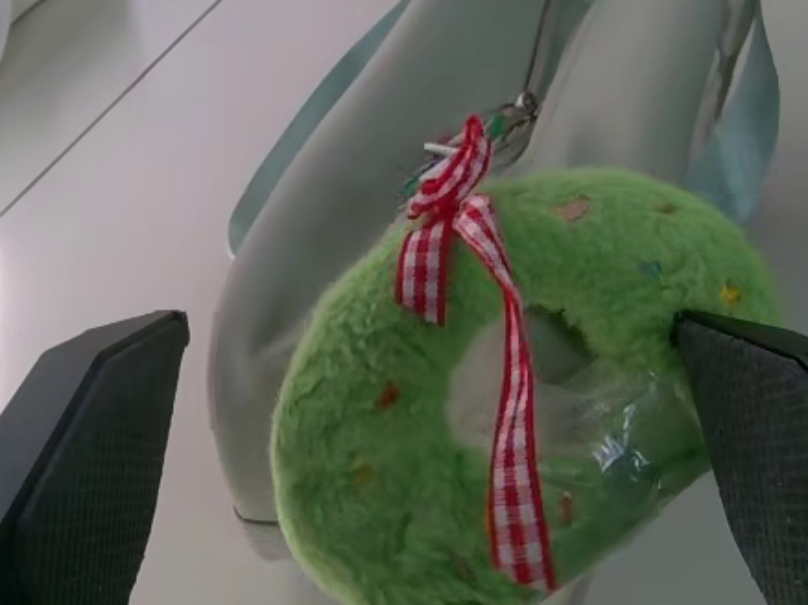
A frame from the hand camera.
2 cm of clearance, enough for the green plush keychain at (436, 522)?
No
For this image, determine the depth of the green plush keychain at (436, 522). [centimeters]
That's 10.3 cm.
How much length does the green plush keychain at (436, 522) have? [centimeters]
Approximately 7.8 cm.
